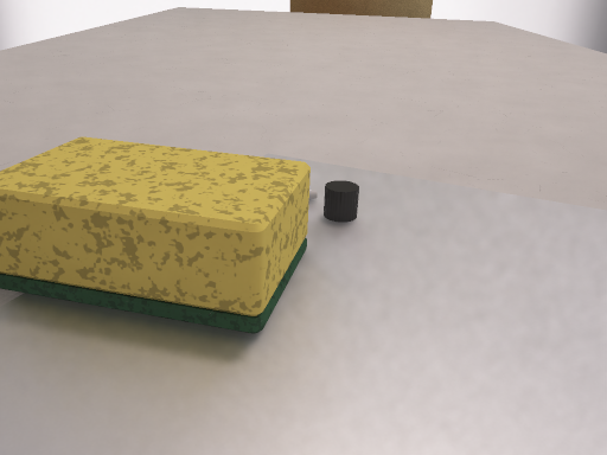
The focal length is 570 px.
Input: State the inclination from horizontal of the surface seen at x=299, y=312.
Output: 0°
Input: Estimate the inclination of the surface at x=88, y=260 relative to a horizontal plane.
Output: 90°
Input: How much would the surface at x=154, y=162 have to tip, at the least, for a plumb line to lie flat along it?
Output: 90°
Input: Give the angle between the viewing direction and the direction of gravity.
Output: 66°
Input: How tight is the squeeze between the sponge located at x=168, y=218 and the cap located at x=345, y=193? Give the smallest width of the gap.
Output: 3 cm
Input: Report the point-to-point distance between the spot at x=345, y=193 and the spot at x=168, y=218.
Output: 11 cm
